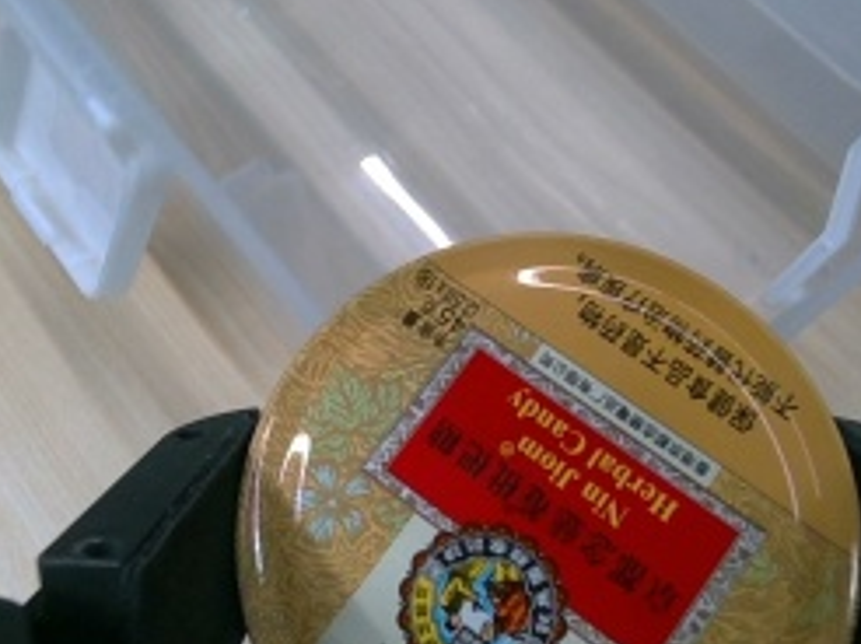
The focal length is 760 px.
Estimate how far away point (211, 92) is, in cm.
29.4
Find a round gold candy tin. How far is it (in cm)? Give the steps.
Location: (547, 551)
Opposite edges: (243, 525), (859, 525)
Apparent span = 859 - 243 = 616 px
Real span ≈ 5.9 cm
Depth = focal length · real span / apparent span = 760 · 5.9 / 616 = 7.3 cm
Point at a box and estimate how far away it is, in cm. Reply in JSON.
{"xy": [743, 124], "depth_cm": 29.6}
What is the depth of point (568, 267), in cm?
7.7
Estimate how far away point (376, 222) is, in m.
0.28
